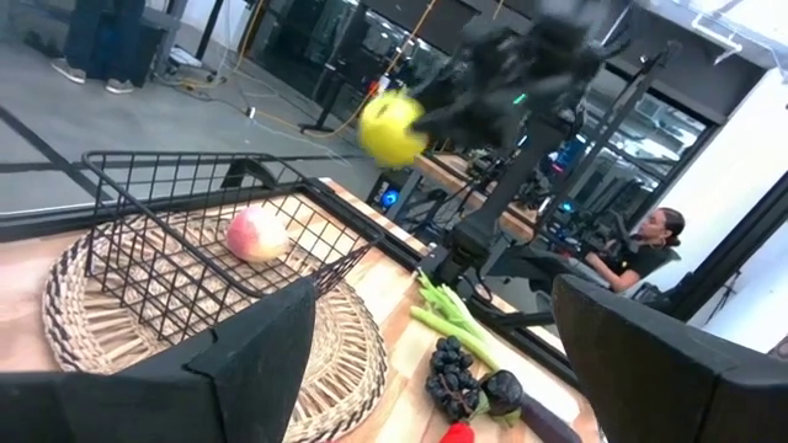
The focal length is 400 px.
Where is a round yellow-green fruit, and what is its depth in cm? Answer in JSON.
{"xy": [392, 143], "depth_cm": 42.1}
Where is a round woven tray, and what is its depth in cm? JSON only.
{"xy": [100, 339], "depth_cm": 34.4}
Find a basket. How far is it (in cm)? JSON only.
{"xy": [179, 202], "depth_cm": 55.8}
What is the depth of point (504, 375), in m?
0.548
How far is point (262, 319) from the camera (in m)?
0.080
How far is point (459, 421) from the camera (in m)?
0.494
